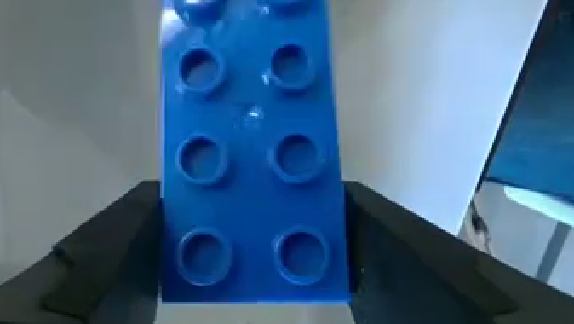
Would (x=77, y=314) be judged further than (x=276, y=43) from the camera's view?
No

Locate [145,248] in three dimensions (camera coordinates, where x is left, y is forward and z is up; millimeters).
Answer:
(22, 84, -13)

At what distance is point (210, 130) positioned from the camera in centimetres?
9.5

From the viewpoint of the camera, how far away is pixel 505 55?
0.181m

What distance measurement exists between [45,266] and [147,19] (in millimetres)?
140

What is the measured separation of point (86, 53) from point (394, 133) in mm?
115

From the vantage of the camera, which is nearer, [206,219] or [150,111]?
[206,219]

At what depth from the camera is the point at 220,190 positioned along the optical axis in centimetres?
9.4

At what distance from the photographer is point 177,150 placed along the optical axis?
93 millimetres

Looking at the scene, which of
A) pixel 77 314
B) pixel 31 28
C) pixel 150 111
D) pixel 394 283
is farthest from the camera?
pixel 150 111

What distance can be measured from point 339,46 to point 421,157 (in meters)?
0.057

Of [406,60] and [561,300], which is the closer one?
[561,300]

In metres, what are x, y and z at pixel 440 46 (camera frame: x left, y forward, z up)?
(-0.052, 0.195, 0.040)

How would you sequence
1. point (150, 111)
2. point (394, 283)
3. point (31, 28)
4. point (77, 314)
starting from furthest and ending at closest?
point (150, 111)
point (31, 28)
point (394, 283)
point (77, 314)

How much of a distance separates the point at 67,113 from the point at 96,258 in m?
0.132

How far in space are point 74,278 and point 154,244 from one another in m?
0.024

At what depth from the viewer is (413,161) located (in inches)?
7.88

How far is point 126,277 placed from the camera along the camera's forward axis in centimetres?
7.3

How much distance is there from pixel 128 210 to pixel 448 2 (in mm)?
142

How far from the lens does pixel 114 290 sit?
6.7 cm

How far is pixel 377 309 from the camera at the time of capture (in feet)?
0.296

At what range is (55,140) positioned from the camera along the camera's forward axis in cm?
18.9

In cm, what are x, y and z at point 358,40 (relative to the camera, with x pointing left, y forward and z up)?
(-2.7, 21.9, 4.8)
